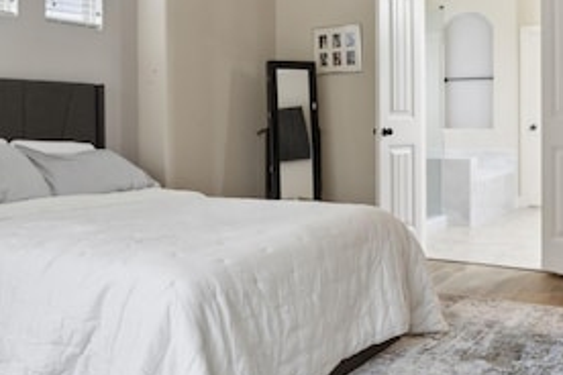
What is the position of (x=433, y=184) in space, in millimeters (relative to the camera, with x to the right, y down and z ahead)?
(1477, -39, 6780)

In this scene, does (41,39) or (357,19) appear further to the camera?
(357,19)

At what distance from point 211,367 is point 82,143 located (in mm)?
2497

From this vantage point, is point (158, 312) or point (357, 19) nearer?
point (158, 312)

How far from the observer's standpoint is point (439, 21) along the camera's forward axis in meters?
7.61

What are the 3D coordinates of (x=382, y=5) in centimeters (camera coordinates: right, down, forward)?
(73, -132, 496)

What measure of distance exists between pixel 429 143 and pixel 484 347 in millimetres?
4396

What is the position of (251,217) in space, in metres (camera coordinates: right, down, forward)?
(-0.12, 0.11, 2.92)

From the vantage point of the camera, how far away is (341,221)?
9.27 ft

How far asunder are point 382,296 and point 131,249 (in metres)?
1.16

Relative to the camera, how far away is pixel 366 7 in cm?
535

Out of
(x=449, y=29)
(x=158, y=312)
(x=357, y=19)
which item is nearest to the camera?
(x=158, y=312)

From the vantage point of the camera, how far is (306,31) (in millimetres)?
5644

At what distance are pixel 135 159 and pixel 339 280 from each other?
2.50m

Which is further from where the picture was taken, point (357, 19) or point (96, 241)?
point (357, 19)

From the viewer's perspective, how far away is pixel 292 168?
5420mm

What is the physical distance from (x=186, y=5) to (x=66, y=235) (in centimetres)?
273

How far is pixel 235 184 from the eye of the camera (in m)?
5.39

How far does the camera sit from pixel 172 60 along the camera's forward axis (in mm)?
4705

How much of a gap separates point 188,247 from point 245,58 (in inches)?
132

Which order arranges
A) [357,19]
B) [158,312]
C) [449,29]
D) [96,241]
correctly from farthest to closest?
1. [449,29]
2. [357,19]
3. [96,241]
4. [158,312]

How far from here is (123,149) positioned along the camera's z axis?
4.73 m

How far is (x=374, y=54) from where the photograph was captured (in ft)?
17.6
